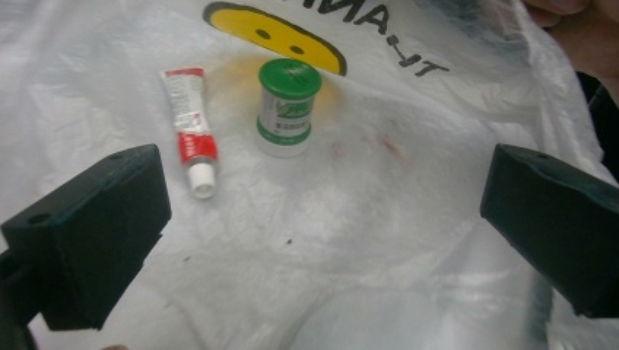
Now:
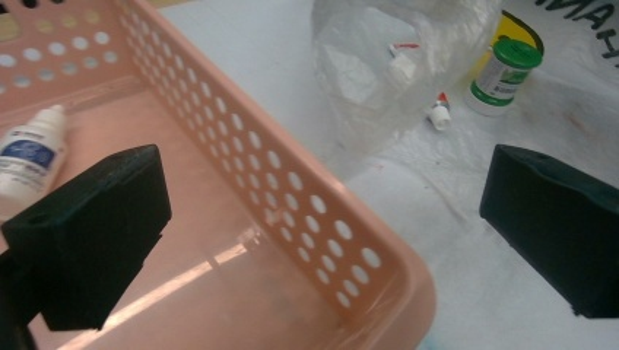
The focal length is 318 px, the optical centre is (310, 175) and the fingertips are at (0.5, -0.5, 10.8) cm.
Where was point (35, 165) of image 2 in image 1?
out of view
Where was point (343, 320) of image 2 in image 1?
out of view
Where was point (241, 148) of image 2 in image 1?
out of view
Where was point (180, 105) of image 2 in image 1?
out of view
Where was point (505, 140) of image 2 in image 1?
[301, 191]
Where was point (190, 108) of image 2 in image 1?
out of view
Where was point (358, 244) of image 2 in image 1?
out of view
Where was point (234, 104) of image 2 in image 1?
out of view
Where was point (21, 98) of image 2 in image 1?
out of view
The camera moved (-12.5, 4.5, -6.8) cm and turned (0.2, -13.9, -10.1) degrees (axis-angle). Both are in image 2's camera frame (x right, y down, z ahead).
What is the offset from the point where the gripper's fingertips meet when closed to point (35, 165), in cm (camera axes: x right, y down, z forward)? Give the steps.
In image 1: out of view, so can't triangulate
Depth by eye: about 17.9 cm
Right of the camera: about -15.7 cm
Down from the camera: about -0.6 cm
Offset = (right, down, depth) - fingertips = (-15.7, -0.6, 17.9) - (0.5, -0.5, 10.8) = (-16.2, -0.1, 7.1) cm
If I closed now, would that point be between the fingertips? no
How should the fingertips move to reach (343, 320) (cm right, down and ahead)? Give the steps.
In image 1: out of view, so can't triangulate
Depth by eye: about 16.4 cm
Right of the camera = (x - centre x) * depth / focal length = (343 - 310) * 16.4 / 318 = 1.7 cm
Down from the camera = (y - centre y) * depth / focal length = (320 - 175) * 16.4 / 318 = 7.5 cm
Offset = (right, down, depth) - fingertips = (1.7, 7.5, 16.4) - (0.5, -0.5, 10.8) = (1.2, 8.0, 5.6) cm
If I closed now, would that point be between the fingertips? no
